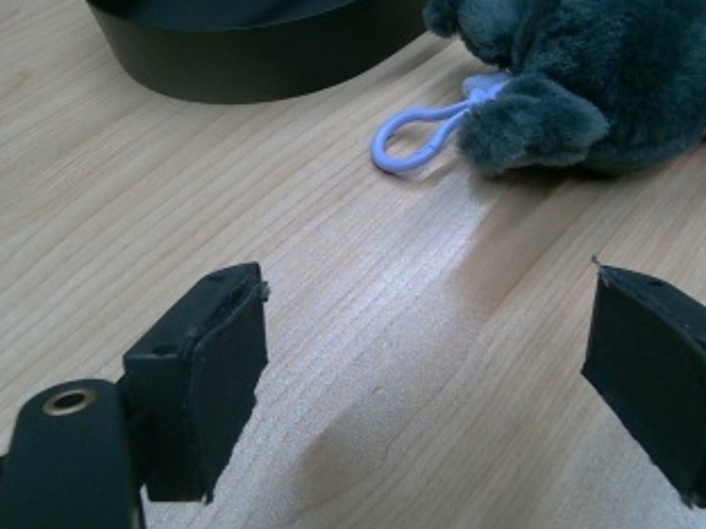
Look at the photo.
When the spot at pixel 527,282 and the spot at pixel 323,452 are compared by distance to the camera, the closer is the spot at pixel 323,452.
Measured from the camera, the closer of the spot at pixel 377,171 and the spot at pixel 484,116 is the spot at pixel 484,116.
From the viewpoint of this photo, the spot at pixel 116,341 is 6in away.
The distance from the camera to the spot at pixel 616,200 comes out to 6in.
The vector from the spot at pixel 616,200 to the spot at pixel 527,282 has a length of 2in.
In camera coordinates, the spot at pixel 144,157 has a depth of 7in.
In the real scene, the spot at pixel 323,452 and the spot at pixel 484,116 are separated by 4in, point to point.
